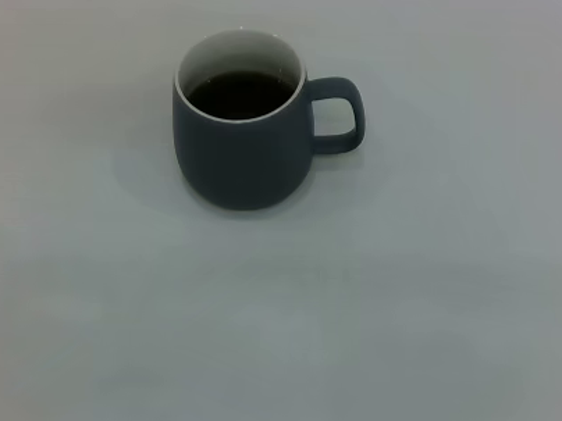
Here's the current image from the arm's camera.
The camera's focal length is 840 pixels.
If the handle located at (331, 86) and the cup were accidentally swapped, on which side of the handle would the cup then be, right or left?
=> right
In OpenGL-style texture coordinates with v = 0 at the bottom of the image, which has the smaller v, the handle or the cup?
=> the cup
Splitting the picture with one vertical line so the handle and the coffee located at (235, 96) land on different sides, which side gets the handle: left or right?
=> right
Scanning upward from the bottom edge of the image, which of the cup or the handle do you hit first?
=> the cup
